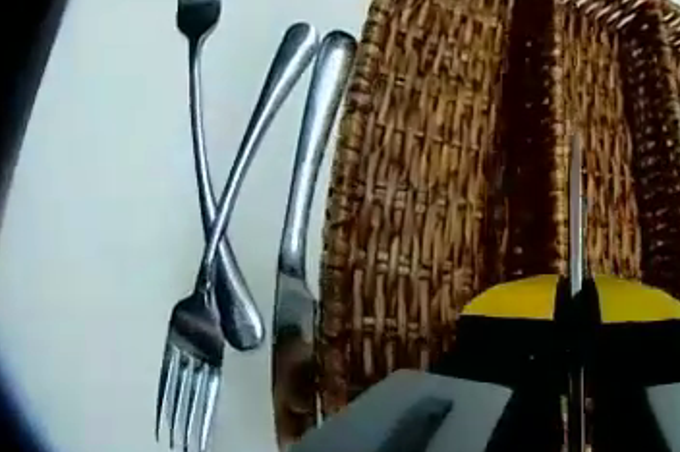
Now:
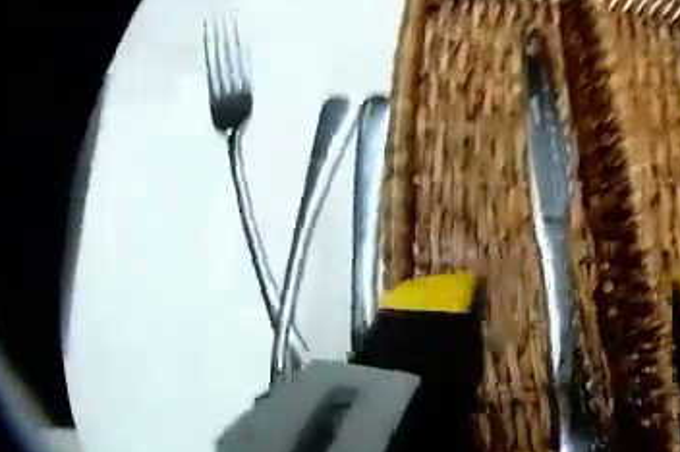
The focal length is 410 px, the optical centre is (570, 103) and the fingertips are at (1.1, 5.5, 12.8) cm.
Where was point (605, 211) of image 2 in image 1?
[526, 182]
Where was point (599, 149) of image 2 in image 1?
[530, 127]
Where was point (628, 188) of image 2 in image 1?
[552, 165]
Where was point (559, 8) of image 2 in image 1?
out of view
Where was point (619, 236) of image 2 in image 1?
[535, 207]
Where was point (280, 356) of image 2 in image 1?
[209, 264]
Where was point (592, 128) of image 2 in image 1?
[526, 107]
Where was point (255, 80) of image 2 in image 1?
out of view
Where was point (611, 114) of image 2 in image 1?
[547, 99]
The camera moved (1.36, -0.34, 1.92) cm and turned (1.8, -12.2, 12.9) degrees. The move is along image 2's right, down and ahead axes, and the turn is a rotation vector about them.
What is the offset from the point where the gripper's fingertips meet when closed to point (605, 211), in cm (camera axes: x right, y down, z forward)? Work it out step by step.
Same point in image 1: (526, 182)
Lens distortion: small
Corrected for the turn = (526, 182) rotated by (-1.8, 12.2, -12.9) degrees = (633, 194)
Disparity in x = 633 - 605 = 28 px
Pixels from centre = 633 - 570 = 63 px
Depth = (focal length · move right - pixels from centre · move ahead) / disparity = (410 · 1.36 - 63 · 1.92) / 28 = (557.6 - 120.96) / 28 = 436.64 / 28 = 15.6 cm
Right of the camera = (x - centre x) · depth / focal length = (605 - 570) · 15.6 / 410 = 1.3 cm
Down from the camera = (y - centre y) · depth / focal length = (211 - 103) · 15.6 / 410 = 4.1 cm
From the fingertips = (right, down, depth) - fingertips = (1.3, 4.1, 15.6) - (1.1, 5.5, 12.8) = (0.2, -1.4, 2.8) cm
Between the fingers? no
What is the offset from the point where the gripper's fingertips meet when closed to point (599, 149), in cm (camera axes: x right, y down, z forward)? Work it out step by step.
Same point in image 1: (530, 127)
Lens distortion: small
Corrected for the turn = (530, 127) rotated by (-1.8, 12.2, -12.9) degrees = (625, 139)
Disparity in x = 625 - 599 = 26 px
Pixels from centre = 625 - 570 = 55 px
Depth = (focal length · move right - pixels from centre · move ahead) / disparity = (410 · 1.36 - 55 · 1.92) / 26 = (557.6 - 105.6) / 26 = 452 / 26 = 17.4 cm
Right of the camera = (x - centre x) · depth / focal length = (599 - 570) · 17.4 / 410 = 1.2 cm
Down from the camera = (y - centre y) · depth / focal length = (149 - 103) · 17.4 / 410 = 2.0 cm
From the fingertips = (right, down, depth) - fingertips = (1.2, 2.0, 17.4) - (1.1, 5.5, 12.8) = (0.1, -3.5, 4.6) cm
Between the fingers? no
